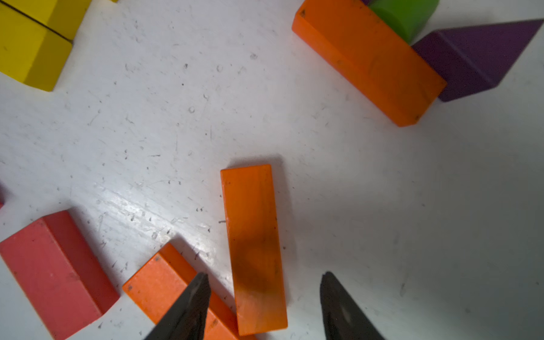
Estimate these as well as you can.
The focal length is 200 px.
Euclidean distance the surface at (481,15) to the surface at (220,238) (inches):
8.4
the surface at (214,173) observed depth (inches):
4.9
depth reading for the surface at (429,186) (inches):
5.4
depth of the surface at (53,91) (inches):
4.5
